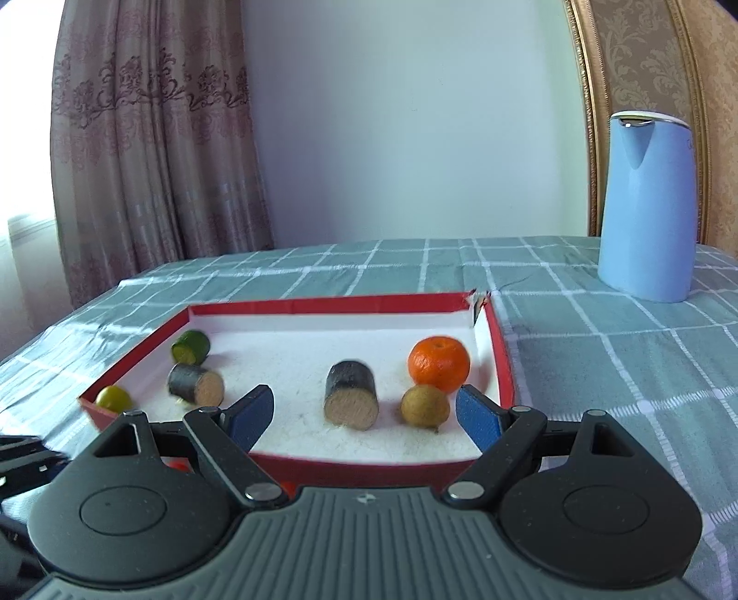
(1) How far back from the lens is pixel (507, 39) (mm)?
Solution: 749mm.
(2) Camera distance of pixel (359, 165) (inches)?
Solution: 45.4in.
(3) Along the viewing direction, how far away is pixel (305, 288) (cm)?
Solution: 47.2cm.
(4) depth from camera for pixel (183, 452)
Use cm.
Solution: 8.1cm.
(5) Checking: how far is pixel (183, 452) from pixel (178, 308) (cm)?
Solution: 44.5cm.
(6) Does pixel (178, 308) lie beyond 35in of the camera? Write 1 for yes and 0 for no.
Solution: 0
